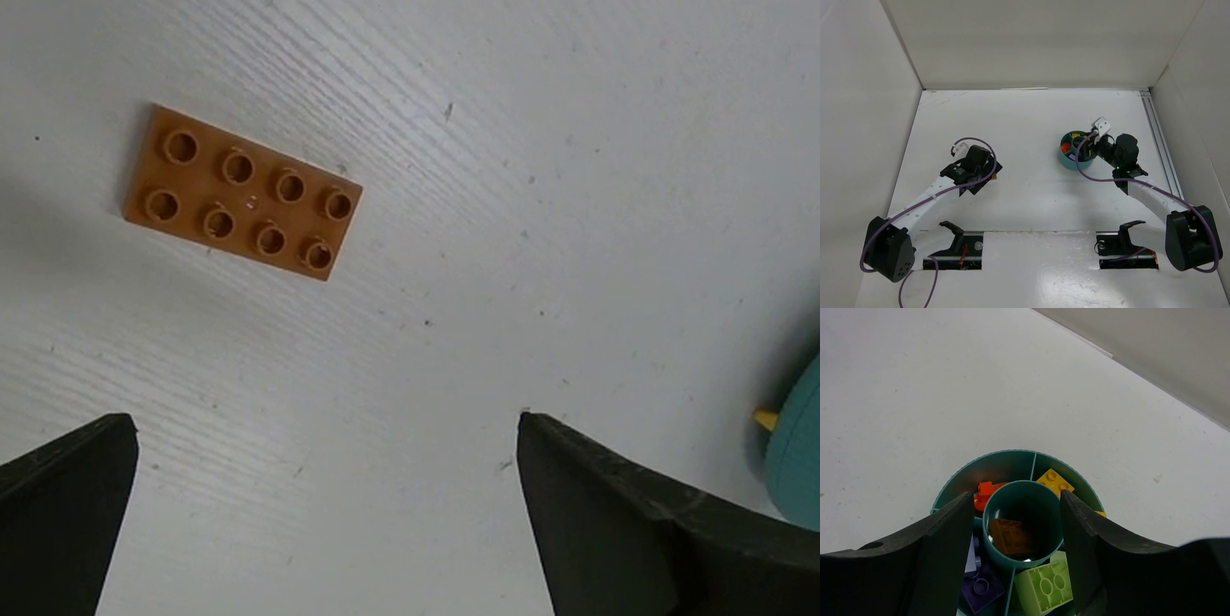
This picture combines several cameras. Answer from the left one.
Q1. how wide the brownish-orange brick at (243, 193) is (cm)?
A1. 3.1

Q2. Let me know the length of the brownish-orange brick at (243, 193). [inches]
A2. 2.5

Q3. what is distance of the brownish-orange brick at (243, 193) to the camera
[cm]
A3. 18.0

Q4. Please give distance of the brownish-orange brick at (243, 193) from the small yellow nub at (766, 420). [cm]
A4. 31.6

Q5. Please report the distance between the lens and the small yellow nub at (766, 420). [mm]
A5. 346

